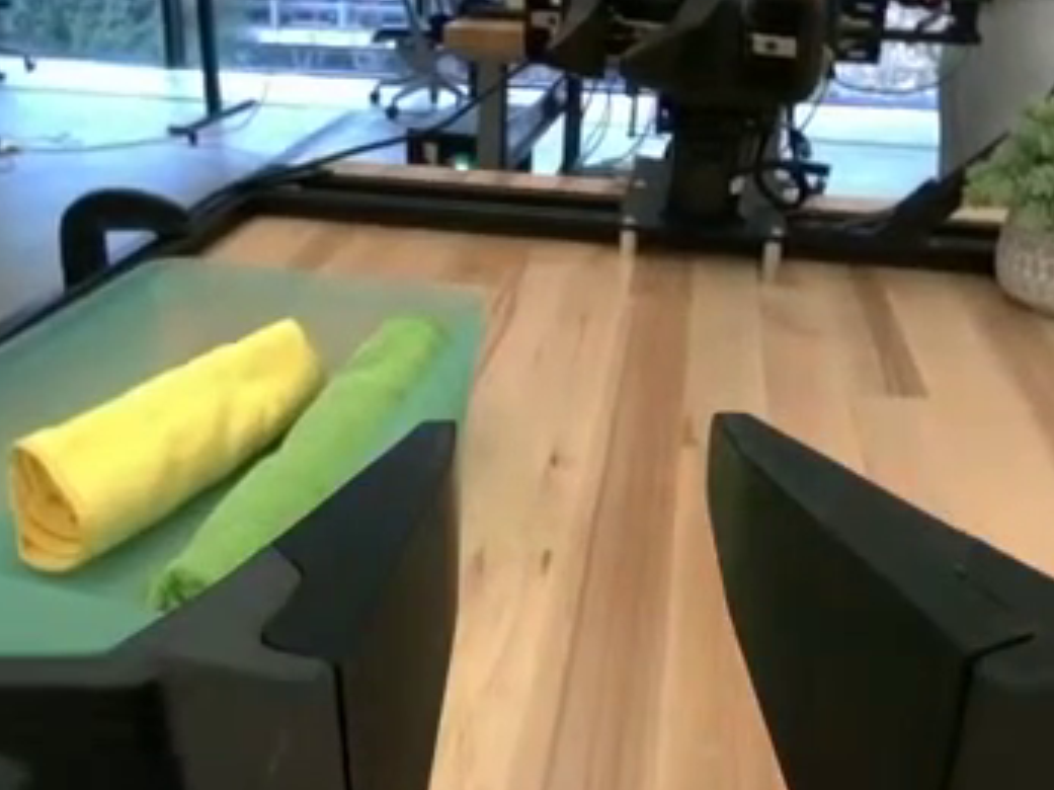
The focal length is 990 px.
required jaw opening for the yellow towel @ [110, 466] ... 50mm
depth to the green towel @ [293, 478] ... 355mm
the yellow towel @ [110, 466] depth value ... 379mm
